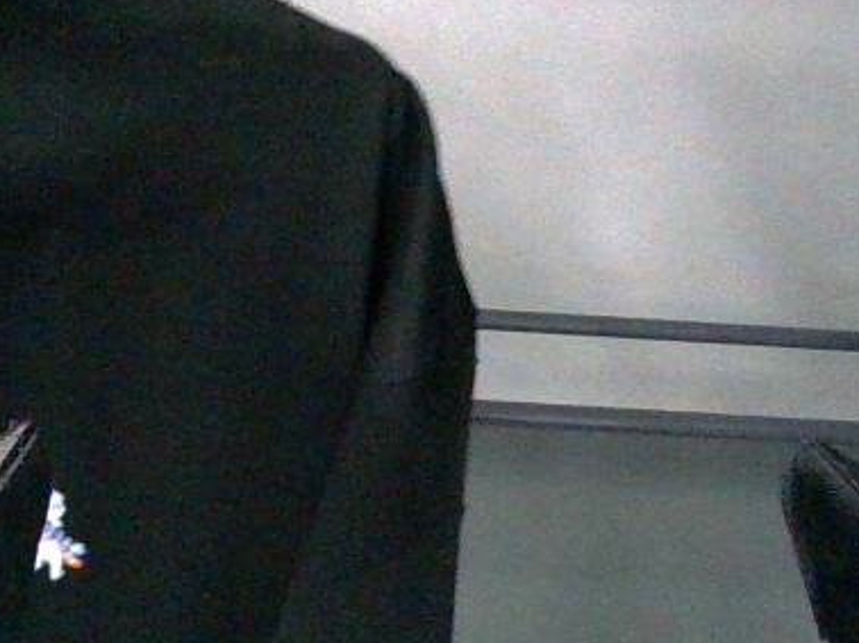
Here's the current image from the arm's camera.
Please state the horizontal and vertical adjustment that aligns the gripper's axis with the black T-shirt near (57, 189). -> Left by 0.080 meters, then down by 0.028 meters.
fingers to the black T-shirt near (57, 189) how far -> 0.163 meters.
